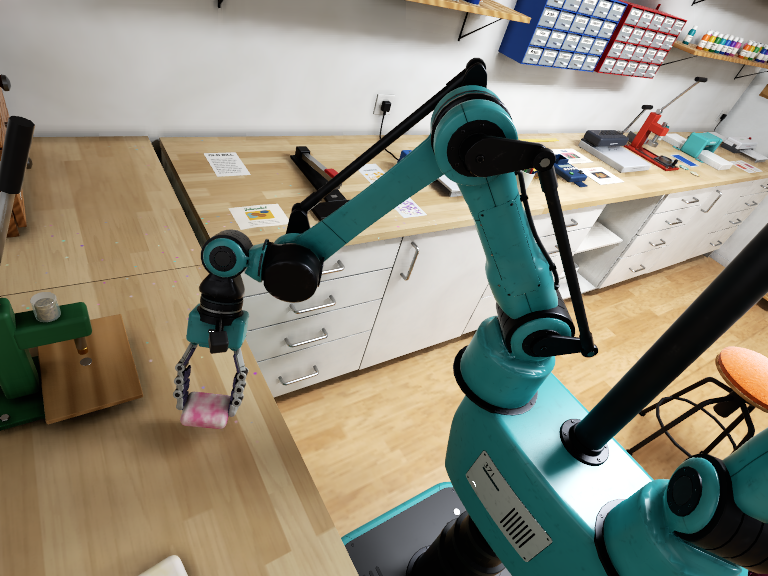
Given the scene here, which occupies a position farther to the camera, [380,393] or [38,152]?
[380,393]

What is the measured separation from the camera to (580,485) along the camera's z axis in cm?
74.5

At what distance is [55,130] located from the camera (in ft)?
4.36

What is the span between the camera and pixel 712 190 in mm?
2781

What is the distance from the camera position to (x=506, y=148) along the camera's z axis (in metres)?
0.51

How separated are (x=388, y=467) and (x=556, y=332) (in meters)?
1.24

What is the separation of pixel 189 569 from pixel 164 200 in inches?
36.94

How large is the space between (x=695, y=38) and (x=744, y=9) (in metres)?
0.42

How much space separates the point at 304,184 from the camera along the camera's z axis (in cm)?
148.7

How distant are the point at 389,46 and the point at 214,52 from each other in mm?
650

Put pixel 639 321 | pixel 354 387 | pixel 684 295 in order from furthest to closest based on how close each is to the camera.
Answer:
pixel 684 295, pixel 639 321, pixel 354 387

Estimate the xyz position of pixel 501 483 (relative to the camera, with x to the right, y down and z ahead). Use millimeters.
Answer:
(211, 351, 811)

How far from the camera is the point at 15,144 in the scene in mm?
515

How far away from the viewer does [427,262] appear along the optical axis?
1.66 meters

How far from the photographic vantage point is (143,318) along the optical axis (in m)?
0.93

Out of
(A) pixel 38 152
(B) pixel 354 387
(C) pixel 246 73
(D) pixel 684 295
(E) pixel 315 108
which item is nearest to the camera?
(A) pixel 38 152

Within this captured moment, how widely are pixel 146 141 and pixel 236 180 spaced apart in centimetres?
33.2

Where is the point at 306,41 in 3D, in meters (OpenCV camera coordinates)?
(-0.263, -0.837, 1.537)

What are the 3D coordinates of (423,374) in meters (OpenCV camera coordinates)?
(0.187, 0.410, 2.146)

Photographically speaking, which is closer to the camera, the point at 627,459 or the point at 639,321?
the point at 627,459

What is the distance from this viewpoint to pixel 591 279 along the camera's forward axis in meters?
2.92

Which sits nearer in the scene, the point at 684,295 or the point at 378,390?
the point at 378,390

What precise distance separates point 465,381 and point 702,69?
3340 millimetres
